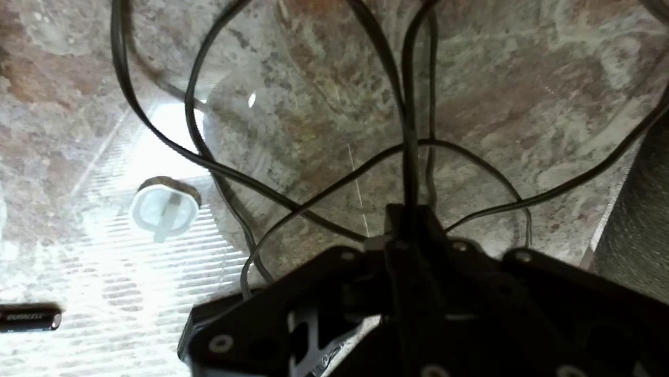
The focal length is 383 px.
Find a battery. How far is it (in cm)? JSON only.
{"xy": [29, 317], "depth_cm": 26.5}
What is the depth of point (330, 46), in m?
0.179
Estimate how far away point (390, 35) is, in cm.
17.9
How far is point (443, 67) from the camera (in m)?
0.192
